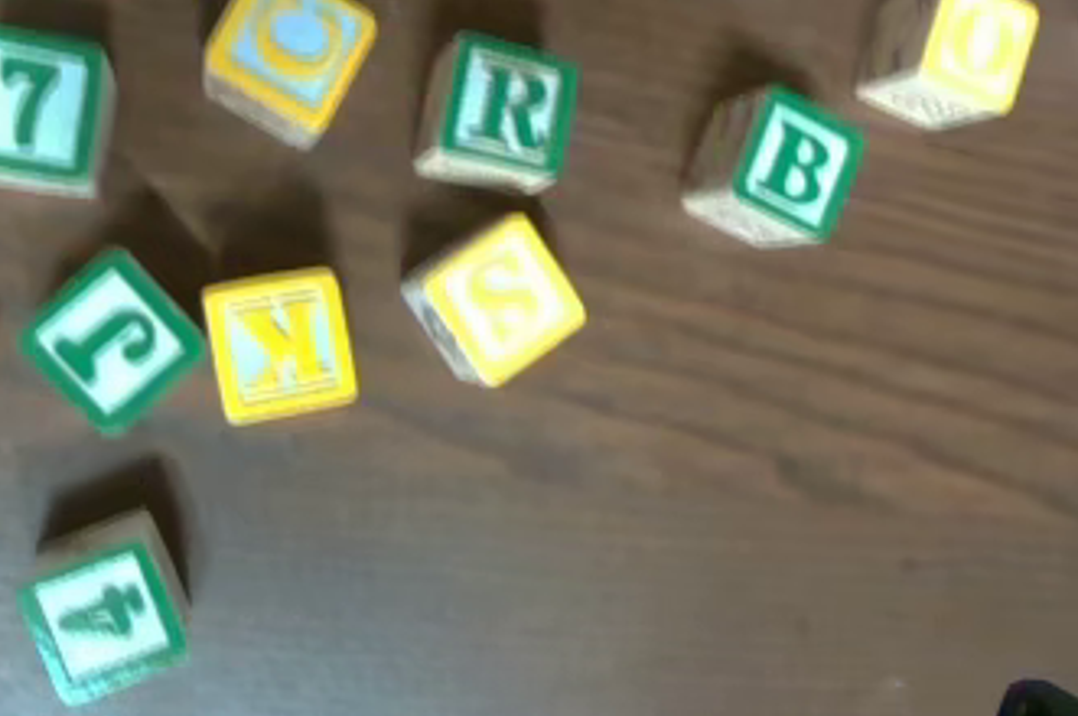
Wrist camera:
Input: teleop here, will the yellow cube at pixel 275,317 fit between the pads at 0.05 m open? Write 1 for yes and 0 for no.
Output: 1
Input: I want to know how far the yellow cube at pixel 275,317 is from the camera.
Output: 0.237 m
